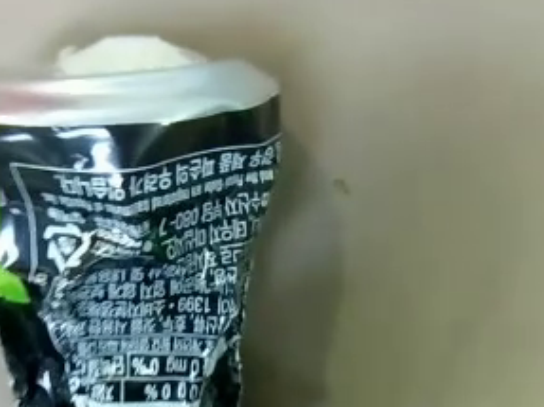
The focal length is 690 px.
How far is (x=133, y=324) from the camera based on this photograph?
10.8 centimetres

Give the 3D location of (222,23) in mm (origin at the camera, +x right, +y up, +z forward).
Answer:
(-9, 37, 138)

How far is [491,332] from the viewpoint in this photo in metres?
0.150

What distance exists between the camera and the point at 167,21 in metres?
0.139

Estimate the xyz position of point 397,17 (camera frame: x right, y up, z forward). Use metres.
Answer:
(0.026, 0.038, 0.136)

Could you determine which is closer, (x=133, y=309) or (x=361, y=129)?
(x=133, y=309)

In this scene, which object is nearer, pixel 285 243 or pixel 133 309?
pixel 133 309

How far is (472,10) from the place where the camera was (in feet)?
0.439

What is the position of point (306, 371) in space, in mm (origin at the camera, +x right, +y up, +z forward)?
(8, -39, 156)

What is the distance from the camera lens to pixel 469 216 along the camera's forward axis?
0.144 metres

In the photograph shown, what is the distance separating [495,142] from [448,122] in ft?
0.036

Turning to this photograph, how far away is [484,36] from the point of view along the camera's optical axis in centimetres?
13.5

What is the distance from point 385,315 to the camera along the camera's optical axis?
15.1 centimetres

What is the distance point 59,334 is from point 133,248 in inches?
0.81

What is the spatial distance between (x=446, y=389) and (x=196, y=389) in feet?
0.226

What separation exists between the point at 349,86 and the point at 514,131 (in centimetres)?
3.6

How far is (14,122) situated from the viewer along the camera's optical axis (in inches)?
3.69

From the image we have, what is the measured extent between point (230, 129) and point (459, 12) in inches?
2.44

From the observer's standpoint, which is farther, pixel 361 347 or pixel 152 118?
pixel 361 347

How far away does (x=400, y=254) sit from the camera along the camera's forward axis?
0.485ft
